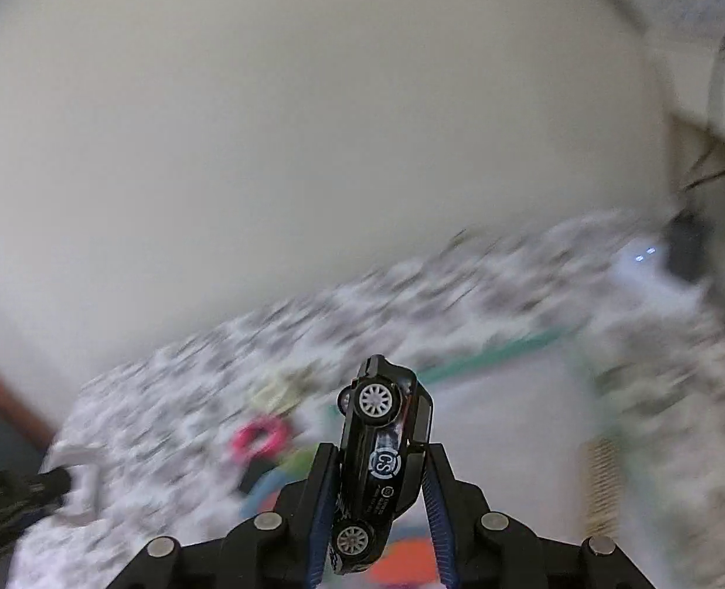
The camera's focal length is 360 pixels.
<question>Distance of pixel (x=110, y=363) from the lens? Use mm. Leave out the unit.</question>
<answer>752</answer>
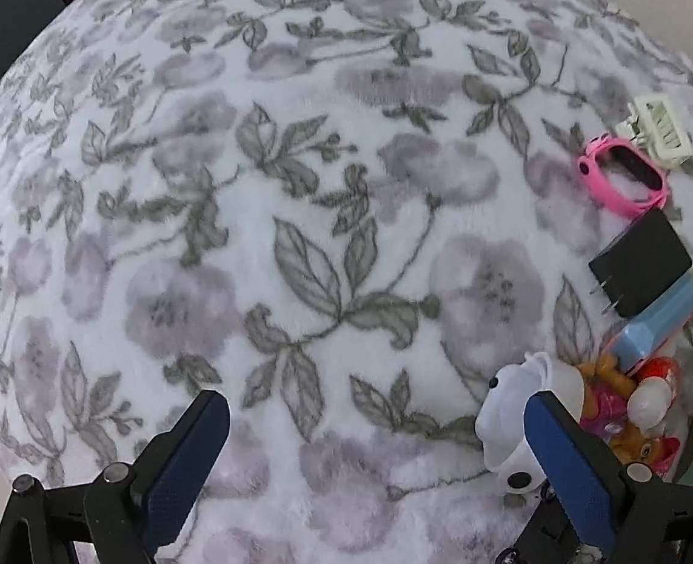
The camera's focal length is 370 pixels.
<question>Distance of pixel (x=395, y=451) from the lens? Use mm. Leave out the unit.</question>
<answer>160</answer>
